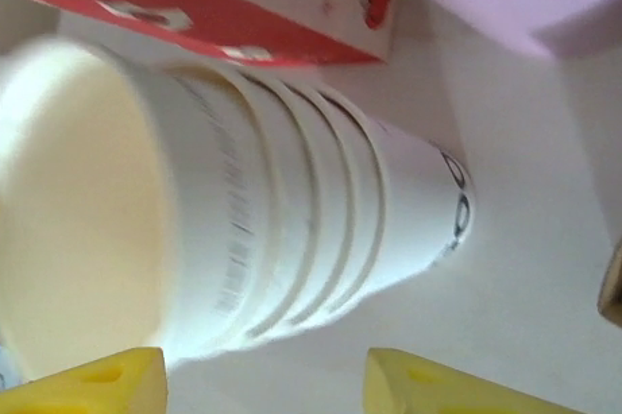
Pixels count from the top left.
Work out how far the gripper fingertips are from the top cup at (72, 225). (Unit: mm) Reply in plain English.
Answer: Measured at the fingertips, my distance to the top cup at (72, 225) is 72 millimeters.
